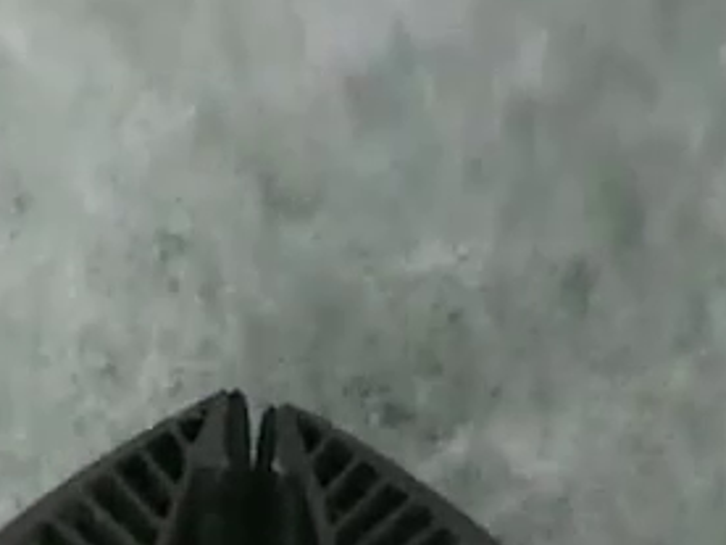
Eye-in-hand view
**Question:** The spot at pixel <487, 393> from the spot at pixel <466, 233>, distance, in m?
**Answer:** 0.021

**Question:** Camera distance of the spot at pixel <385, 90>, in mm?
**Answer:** 156

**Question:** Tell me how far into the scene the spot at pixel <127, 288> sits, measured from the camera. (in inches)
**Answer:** 5.9

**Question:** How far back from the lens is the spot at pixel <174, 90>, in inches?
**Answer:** 6.1

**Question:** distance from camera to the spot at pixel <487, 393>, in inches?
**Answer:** 5.9

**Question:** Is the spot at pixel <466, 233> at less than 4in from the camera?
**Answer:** No

